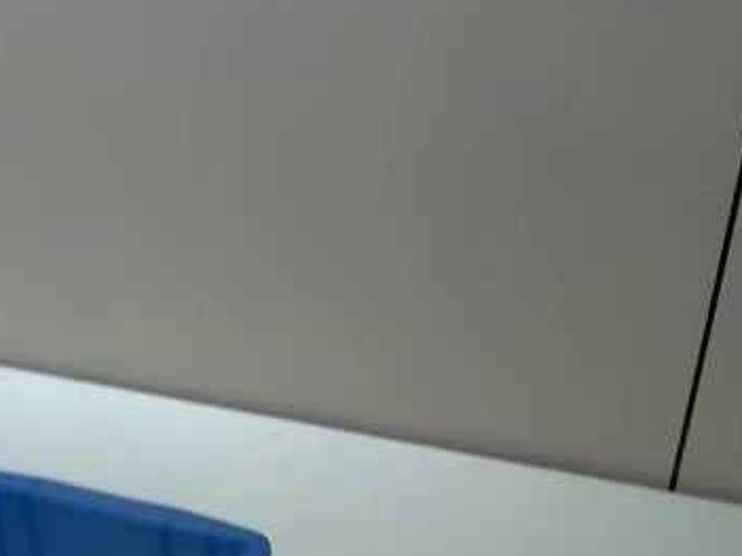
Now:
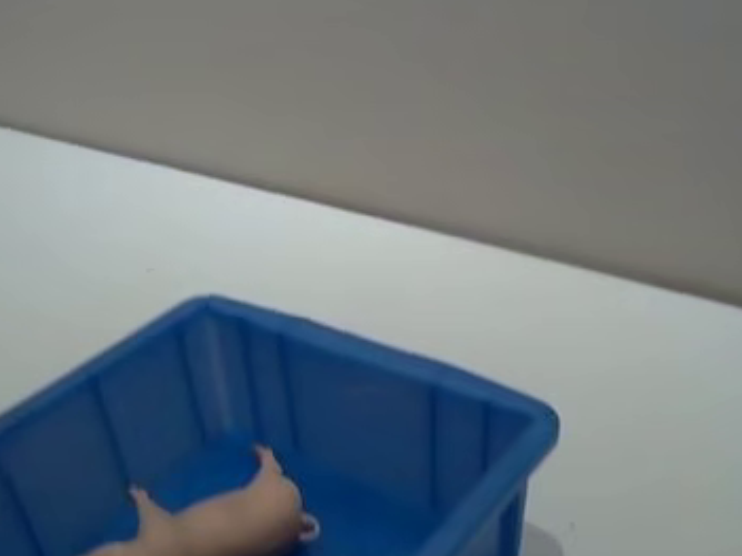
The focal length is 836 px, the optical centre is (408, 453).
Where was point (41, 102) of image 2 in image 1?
out of view
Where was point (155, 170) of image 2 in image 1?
out of view
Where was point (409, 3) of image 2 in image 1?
[140, 211]
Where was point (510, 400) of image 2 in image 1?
[230, 533]
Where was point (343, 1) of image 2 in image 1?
[82, 207]
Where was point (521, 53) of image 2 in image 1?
[239, 252]
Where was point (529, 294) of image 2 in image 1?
[262, 449]
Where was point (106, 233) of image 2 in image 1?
out of view
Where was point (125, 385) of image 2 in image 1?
out of view
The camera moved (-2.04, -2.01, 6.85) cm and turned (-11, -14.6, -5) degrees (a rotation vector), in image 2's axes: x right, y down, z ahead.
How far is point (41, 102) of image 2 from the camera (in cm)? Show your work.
In image 1: out of view, so can't triangulate
Depth by eye: about 72.4 cm
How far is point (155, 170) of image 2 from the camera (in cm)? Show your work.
In image 1: out of view, so can't triangulate
Depth by eye: about 66.9 cm
